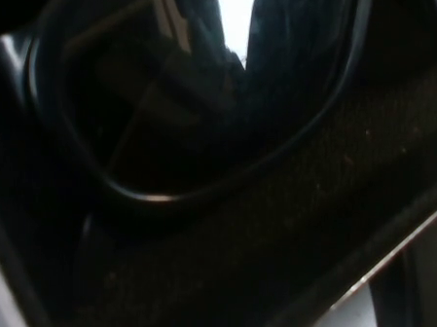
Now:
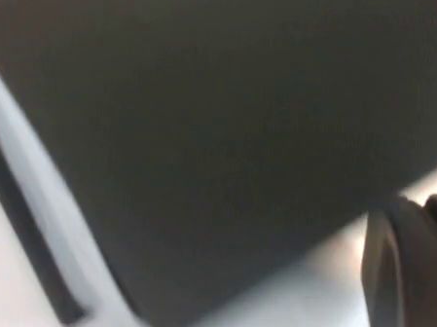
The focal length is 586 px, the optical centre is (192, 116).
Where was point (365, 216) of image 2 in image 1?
moved
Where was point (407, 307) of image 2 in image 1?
on the gripper
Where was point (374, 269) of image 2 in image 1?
on the gripper
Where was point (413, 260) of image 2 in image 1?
on the gripper
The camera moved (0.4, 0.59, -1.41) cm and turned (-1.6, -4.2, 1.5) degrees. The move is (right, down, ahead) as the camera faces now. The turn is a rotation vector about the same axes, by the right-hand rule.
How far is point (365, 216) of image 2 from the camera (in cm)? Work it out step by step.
Match in image 1: it moved, so can't triangulate
Depth by eye ≈ 10.2 cm
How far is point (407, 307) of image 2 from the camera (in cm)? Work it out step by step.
Match in image 1: it moves with the camera, so can't triangulate
Depth by eye ≈ 7.5 cm
